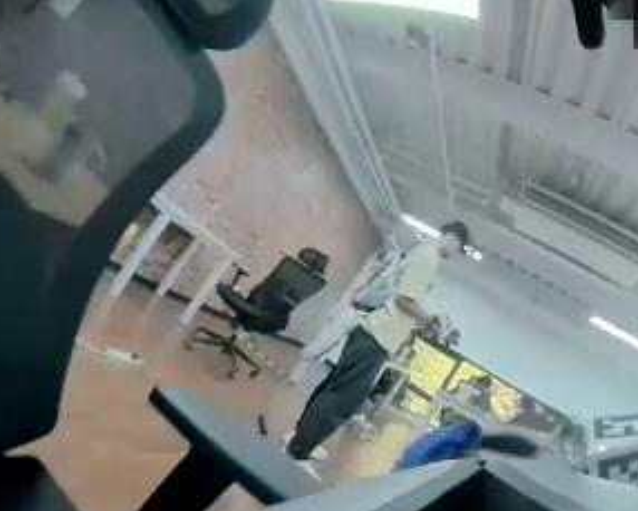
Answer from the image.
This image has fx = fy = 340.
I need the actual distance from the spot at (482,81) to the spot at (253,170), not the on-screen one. Approx. 2.20m
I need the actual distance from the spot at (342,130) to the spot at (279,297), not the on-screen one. Approx. 1.94m
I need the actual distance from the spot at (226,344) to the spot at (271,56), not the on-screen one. Approx. 2.40m
